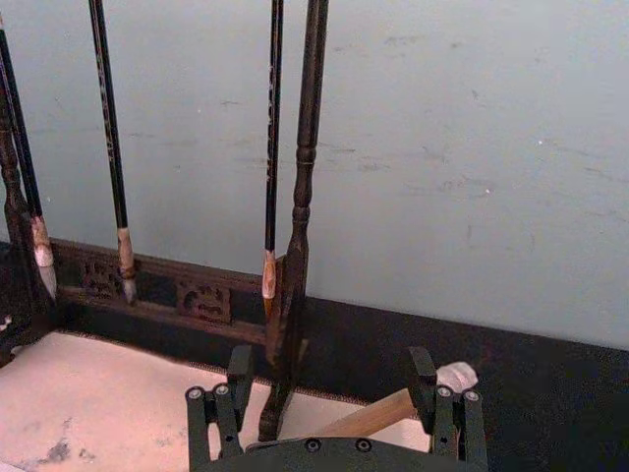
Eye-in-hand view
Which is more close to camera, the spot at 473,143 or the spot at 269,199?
the spot at 269,199
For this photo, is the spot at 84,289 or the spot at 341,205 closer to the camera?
the spot at 84,289
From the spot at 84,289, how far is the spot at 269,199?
about 207 mm
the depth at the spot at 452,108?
about 367 mm
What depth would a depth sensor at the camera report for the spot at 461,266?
about 423 mm
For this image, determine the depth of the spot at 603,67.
about 328 mm
